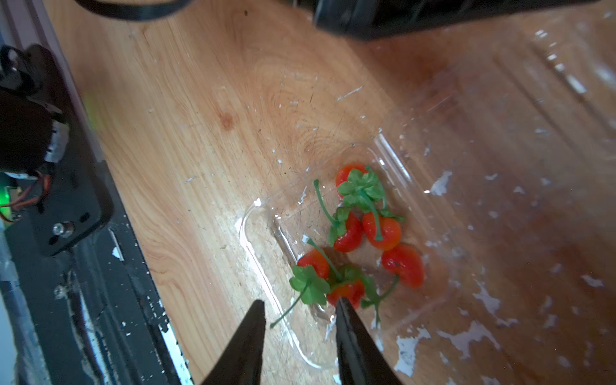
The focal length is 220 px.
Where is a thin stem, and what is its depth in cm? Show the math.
Pixel: (311, 242)
Edges: (308, 239), (342, 279)
Size in the image = √((342 − 308)² + (279 − 239)²) = 52 px
Actual size ≈ 3.5 cm
Distance from the camera = focal length × actual size / size in the image = 220 × 3.5 / 52 = 14.8 cm
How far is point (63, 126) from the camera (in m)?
0.194
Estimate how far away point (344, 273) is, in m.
0.149
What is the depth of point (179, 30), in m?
0.202
